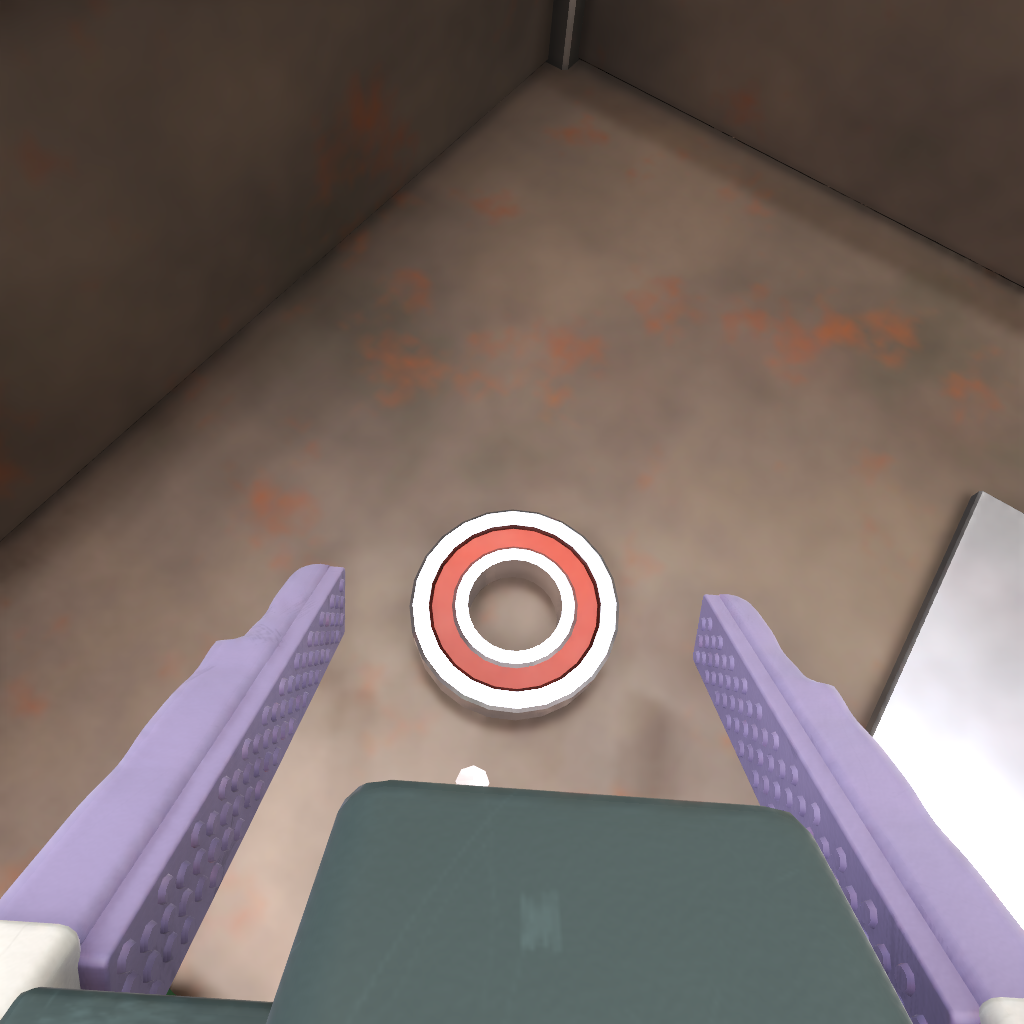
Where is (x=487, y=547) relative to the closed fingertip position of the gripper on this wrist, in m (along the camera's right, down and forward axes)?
(-0.010, -0.012, 0.054)

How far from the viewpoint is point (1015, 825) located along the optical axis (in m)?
0.204

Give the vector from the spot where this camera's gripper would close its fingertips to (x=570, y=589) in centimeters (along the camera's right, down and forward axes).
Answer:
(1.5, 0.0, 4.8)

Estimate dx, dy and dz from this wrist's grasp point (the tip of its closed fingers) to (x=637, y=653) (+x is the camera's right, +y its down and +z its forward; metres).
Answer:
(0.037, 0.021, 0.058)

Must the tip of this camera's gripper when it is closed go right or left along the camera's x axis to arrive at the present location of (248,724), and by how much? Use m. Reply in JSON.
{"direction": "left", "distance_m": 0.041}

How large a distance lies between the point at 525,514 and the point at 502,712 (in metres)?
0.060

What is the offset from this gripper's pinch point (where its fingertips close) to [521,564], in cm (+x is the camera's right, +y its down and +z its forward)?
(0.1, -0.7, 5.5)

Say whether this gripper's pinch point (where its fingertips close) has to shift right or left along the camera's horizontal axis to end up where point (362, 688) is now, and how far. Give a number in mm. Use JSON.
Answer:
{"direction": "left", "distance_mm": 47}

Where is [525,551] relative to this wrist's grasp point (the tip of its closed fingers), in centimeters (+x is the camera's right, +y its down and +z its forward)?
(0.2, -1.1, 5.3)

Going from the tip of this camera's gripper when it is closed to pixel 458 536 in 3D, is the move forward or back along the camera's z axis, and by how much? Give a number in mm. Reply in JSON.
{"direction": "forward", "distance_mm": 54}

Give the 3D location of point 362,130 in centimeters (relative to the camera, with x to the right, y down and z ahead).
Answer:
(-5.3, -13.6, 25.9)

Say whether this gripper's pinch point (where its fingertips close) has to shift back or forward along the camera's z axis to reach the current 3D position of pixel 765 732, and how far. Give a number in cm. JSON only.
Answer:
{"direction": "back", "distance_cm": 4.6}

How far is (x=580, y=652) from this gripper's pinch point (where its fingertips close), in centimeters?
4.9

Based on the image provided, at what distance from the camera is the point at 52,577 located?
8.90 inches

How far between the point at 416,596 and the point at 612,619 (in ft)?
0.190

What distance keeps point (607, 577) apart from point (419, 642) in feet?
0.193

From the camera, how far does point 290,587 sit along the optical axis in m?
0.150

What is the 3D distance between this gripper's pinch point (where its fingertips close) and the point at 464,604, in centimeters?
4.8

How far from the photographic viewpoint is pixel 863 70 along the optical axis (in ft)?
0.879

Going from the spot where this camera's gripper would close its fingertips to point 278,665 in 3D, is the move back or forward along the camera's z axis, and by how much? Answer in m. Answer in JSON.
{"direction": "back", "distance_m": 0.046}
